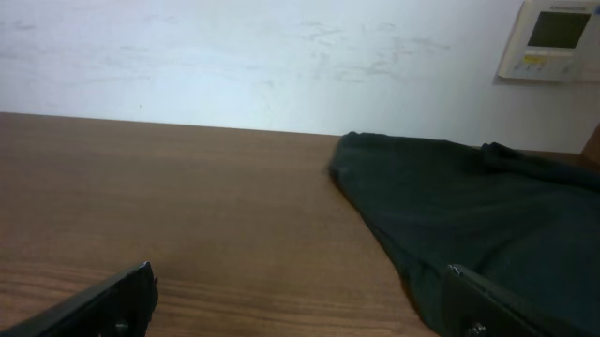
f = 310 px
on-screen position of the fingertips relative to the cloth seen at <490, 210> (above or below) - below
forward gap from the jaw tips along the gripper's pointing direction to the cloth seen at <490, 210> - 251 mm
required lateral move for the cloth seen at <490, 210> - right
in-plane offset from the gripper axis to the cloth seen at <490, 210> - right 240 mm; down 134 mm
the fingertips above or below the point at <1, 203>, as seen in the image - below
